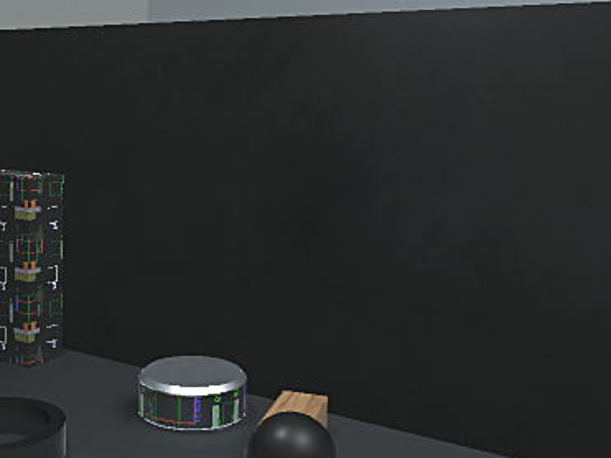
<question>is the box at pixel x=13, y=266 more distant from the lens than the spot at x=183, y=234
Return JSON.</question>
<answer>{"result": false}</answer>
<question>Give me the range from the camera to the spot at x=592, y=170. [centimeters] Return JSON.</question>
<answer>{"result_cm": 83.0}</answer>
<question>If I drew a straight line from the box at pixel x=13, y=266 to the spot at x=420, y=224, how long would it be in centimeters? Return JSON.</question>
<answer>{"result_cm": 44.3}</answer>
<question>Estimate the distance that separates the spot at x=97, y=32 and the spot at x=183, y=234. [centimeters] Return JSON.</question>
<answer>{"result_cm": 31.4}</answer>
